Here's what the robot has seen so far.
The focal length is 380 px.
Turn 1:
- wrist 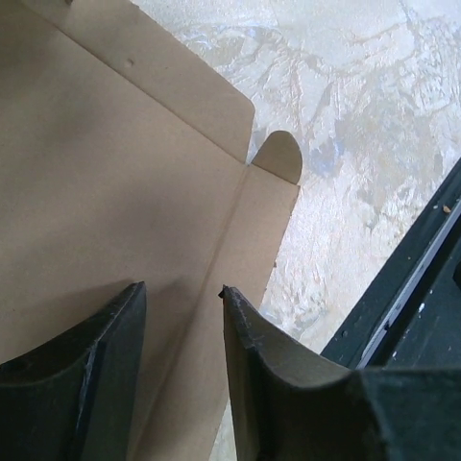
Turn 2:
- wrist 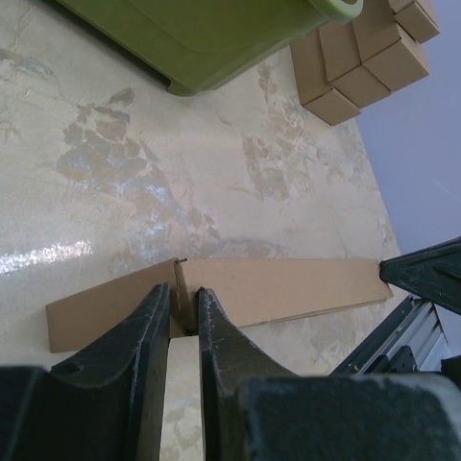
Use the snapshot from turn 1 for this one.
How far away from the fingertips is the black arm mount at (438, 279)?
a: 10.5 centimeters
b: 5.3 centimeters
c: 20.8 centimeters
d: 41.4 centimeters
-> c
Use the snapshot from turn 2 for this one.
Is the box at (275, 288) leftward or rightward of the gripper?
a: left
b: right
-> b
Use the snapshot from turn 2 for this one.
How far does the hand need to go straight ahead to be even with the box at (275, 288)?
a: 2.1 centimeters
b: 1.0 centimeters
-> a
